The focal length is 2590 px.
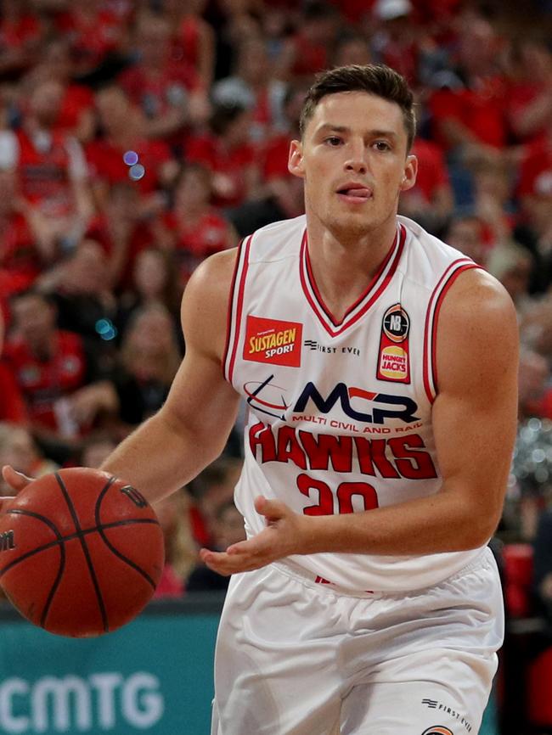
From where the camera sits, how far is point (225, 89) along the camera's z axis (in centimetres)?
2114

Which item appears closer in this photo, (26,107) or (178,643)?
(178,643)

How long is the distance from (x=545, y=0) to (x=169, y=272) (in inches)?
493

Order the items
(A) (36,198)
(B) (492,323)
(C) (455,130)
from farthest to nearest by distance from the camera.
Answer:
(C) (455,130)
(A) (36,198)
(B) (492,323)

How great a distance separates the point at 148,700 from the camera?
11.4 metres

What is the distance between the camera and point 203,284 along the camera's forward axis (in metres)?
7.44

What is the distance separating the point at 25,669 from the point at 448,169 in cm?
1126

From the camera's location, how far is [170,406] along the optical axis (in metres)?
7.68

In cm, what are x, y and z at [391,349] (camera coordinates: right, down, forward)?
(31, -5, 687)

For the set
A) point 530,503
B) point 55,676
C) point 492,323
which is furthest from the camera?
point 530,503

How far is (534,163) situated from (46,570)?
617 inches

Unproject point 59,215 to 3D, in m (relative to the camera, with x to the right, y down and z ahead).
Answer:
(-1.48, -1.04, 17.70)

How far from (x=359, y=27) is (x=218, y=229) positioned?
628 cm

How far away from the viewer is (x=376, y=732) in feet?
21.2

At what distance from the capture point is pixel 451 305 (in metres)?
6.76

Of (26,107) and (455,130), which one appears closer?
(26,107)

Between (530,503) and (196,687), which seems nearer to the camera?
(196,687)

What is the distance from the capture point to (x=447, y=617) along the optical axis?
6962 mm

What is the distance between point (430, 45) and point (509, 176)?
2500mm

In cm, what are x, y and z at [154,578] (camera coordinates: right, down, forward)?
(-31, 54, 666)

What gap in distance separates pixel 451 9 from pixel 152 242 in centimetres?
981

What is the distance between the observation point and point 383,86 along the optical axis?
7.08m

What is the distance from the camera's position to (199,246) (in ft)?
58.5
